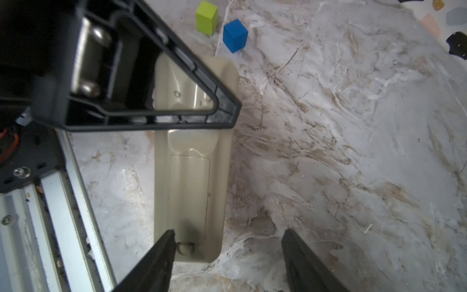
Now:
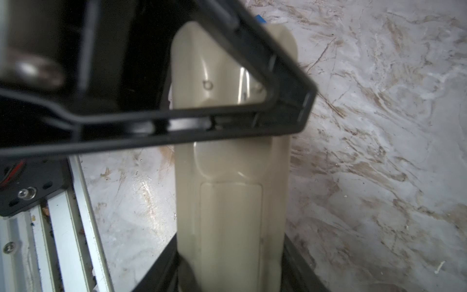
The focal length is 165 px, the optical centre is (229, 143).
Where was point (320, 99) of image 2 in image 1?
[287, 96]
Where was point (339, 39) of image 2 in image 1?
[307, 45]
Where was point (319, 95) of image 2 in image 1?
[287, 93]
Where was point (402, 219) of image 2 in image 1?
[345, 194]
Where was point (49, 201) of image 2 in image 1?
[42, 180]
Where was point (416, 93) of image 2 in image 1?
[365, 94]
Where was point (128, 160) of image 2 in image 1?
[118, 145]
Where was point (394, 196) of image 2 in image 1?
[340, 176]
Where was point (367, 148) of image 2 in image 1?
[322, 138]
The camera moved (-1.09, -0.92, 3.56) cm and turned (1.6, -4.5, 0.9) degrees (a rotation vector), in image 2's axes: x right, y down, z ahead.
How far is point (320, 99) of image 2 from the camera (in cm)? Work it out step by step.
Match in image 1: (287, 96)
Lens distortion: small
Without the rotation = (287, 96) rotated by (-1.6, 4.5, -0.9) degrees = (301, 99)
Disparity in x = 301 - 320 = -19 px
Pixels from centre = 301 - 229 = 72 px
Depth = (focal length * move right - pixels from centre * move ahead) / disparity = (165 * (-1.09) - 72 * 3.56) / (-19) = (-179.85 - 256.32) / (-19) = -436.17 / (-19) = 23.0 cm
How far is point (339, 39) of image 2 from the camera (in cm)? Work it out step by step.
Match in image 1: (307, 45)
Lens distortion: small, but non-square pixels can throw off triangulation
Estimated depth ≈ 27.2 cm
